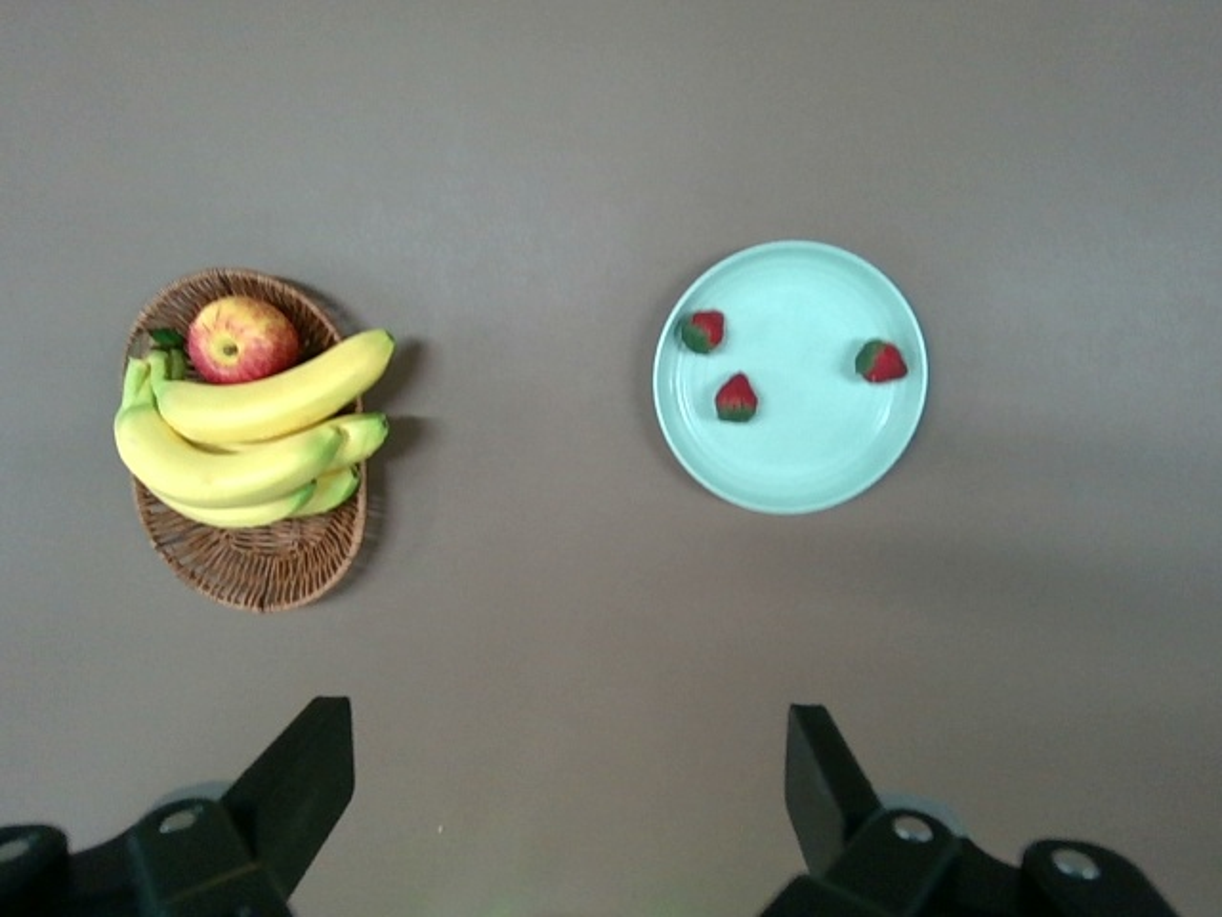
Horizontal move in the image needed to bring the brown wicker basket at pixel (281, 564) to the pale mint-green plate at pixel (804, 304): right.
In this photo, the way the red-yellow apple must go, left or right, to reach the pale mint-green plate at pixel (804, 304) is right.
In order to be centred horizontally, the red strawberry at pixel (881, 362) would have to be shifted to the left.
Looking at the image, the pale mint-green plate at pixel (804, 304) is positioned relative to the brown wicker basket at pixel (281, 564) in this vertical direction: up.
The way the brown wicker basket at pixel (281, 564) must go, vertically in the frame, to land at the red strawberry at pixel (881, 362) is up.
